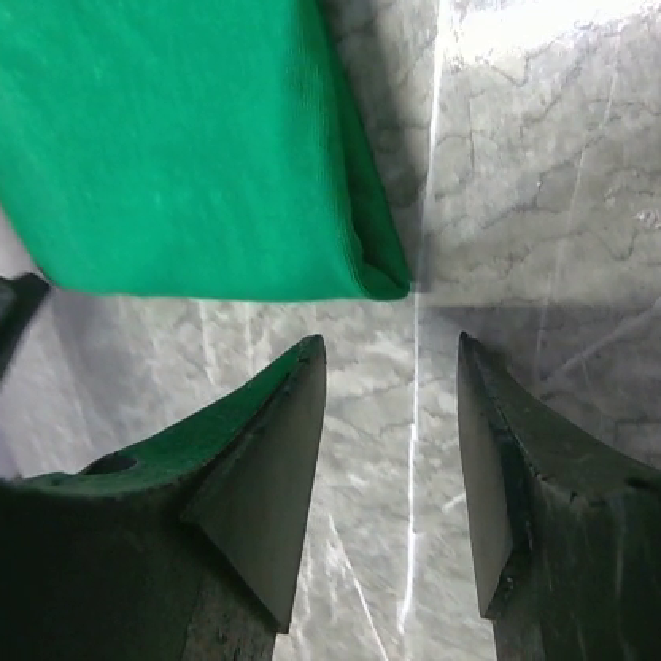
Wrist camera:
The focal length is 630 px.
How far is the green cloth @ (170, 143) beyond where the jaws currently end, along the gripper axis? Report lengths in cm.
6.0
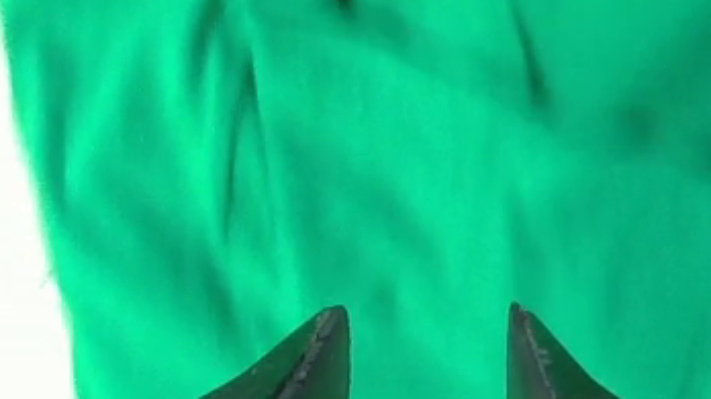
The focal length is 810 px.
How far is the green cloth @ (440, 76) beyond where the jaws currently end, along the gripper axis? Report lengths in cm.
8.0
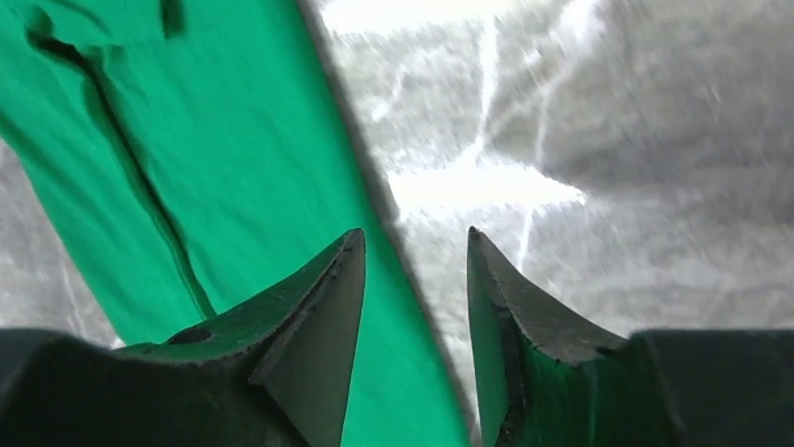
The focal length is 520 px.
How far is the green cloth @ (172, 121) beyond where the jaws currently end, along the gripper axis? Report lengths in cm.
9.1
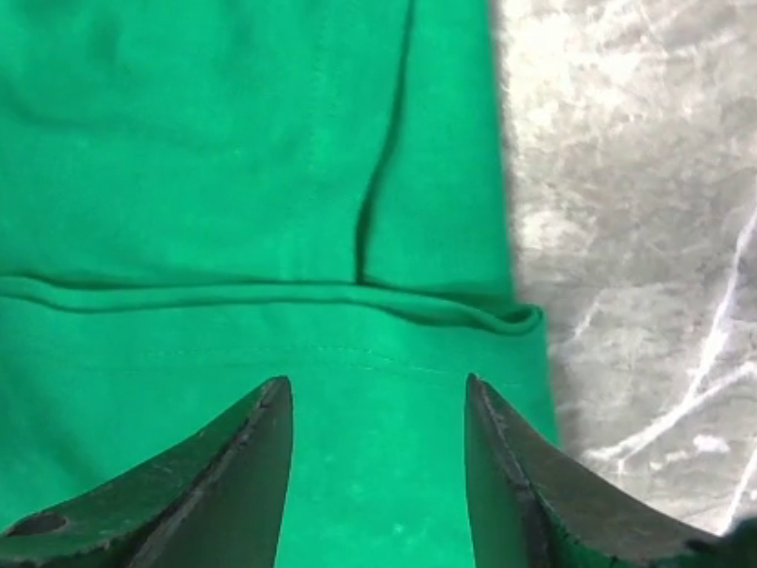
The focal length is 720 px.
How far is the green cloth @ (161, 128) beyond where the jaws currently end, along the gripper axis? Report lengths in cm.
9.3
